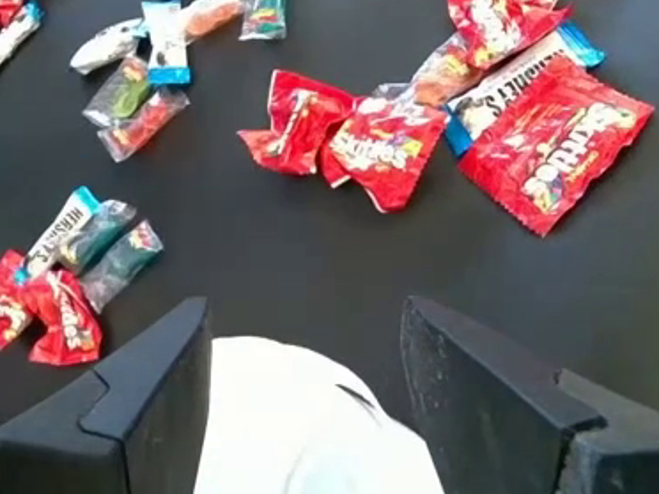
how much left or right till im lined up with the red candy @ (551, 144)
Right: 0.146 meters
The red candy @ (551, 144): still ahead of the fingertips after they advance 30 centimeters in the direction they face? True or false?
False
